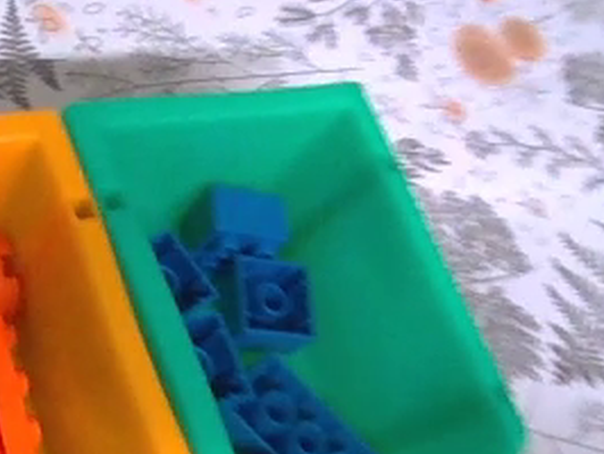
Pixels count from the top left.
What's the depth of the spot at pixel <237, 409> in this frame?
0.305m.

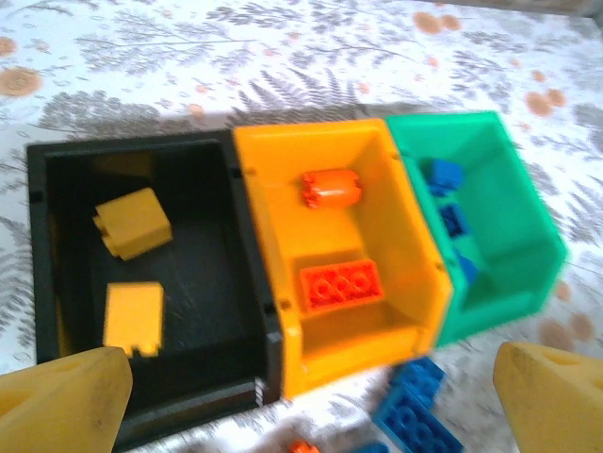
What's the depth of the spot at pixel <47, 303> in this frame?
0.183m.

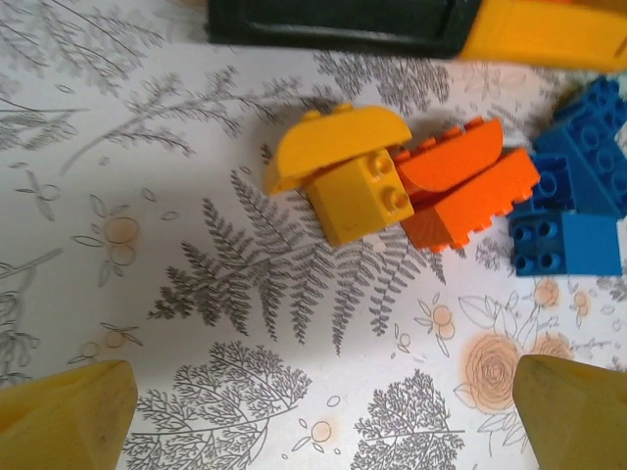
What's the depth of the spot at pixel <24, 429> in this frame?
0.062m.

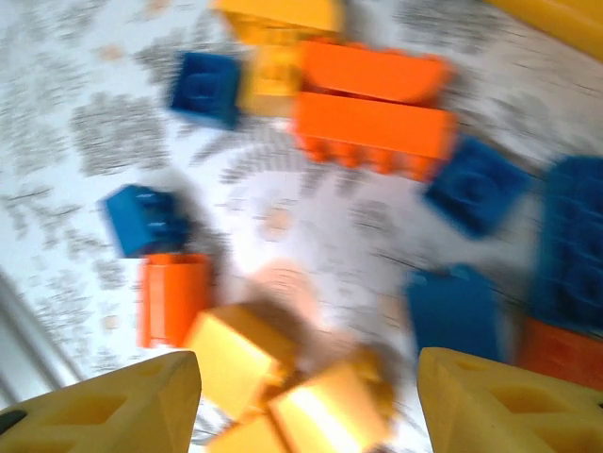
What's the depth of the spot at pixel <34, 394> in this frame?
0.217m.

